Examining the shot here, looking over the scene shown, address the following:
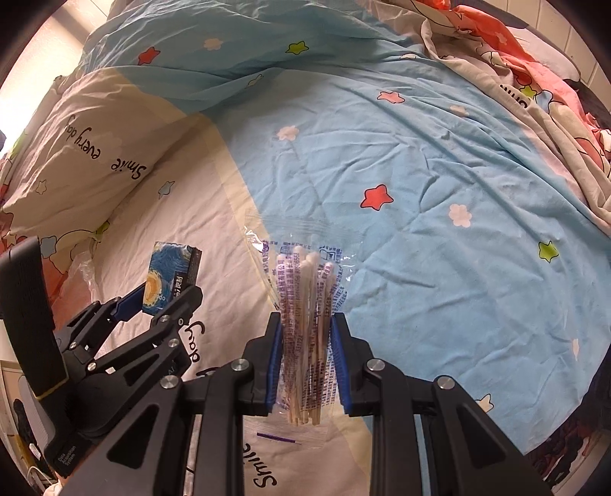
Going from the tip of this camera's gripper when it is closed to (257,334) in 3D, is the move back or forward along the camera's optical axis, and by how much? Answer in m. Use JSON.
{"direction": "forward", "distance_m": 0.083}

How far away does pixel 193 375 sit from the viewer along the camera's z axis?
0.713 ft

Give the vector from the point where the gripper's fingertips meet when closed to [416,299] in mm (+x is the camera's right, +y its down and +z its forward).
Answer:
(93, -3, 54)

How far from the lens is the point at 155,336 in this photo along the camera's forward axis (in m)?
0.113

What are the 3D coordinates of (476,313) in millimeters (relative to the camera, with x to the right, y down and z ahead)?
(152, 47, 164)

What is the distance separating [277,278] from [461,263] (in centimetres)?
16.7

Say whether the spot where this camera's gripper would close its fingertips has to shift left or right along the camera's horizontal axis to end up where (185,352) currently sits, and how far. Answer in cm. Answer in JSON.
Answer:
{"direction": "left", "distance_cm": 6.8}

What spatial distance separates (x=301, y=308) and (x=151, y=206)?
0.317 metres

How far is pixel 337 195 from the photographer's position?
8.84 inches

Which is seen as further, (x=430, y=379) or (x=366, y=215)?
(x=366, y=215)

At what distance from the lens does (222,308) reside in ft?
0.744

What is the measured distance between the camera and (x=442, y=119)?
0.207 m

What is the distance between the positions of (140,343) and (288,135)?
0.265m

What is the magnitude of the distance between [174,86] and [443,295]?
412 mm

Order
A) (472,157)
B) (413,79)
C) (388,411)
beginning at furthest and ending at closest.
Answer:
(413,79), (472,157), (388,411)

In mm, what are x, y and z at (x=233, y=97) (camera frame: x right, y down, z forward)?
(-116, -259, 292)

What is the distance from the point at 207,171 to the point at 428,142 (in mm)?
278

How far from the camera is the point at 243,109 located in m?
0.291

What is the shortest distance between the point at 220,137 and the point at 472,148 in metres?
0.332

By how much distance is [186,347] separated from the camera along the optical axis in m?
0.228

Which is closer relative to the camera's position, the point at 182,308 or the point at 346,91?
the point at 182,308

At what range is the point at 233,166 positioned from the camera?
0.269 meters

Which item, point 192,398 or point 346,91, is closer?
point 192,398

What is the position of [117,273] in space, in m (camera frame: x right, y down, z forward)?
(-0.307, 0.020, 0.289)

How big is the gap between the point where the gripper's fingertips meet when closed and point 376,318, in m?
0.084

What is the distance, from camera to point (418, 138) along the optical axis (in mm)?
214

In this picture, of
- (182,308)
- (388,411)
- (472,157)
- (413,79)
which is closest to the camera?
(388,411)
